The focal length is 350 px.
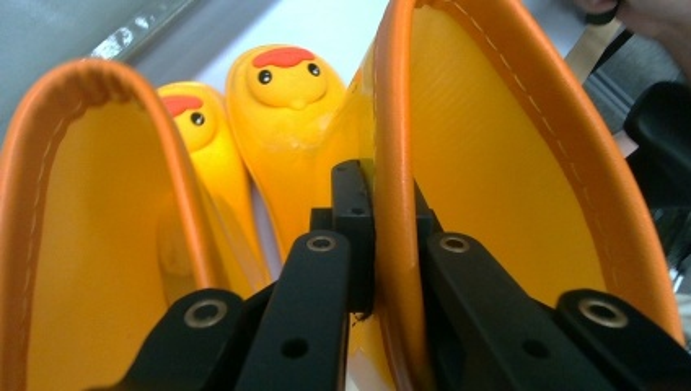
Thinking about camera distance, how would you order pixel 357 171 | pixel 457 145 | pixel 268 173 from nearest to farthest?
pixel 357 171 → pixel 457 145 → pixel 268 173

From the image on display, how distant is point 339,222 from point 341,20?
0.880 feet

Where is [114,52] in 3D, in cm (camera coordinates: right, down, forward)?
(-16.7, -10.4, 25.6)

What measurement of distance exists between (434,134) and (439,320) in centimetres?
12.0

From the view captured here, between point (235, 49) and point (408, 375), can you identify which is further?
point (235, 49)

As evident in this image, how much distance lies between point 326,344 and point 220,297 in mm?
24

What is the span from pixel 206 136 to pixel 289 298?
0.18 meters

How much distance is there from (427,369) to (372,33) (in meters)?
0.29

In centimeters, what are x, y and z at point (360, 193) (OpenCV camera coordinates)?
(0.5, 0.0, 9.7)

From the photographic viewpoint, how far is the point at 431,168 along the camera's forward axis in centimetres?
18.0

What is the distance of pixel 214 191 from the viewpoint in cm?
21.7

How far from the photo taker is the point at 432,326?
3.00 inches

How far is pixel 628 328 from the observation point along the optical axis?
0.06 m

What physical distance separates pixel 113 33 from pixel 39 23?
1.82 inches

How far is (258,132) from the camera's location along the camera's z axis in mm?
218

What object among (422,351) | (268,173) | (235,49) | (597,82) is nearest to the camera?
(422,351)

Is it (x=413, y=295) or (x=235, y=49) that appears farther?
(x=235, y=49)

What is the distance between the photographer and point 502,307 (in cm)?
5.9

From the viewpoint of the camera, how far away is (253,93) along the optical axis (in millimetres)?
219

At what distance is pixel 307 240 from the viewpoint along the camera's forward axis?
0.256ft

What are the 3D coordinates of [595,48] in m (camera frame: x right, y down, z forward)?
(0.281, -0.164, 0.391)

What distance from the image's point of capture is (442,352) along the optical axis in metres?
0.07

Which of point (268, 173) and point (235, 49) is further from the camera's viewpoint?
point (235, 49)
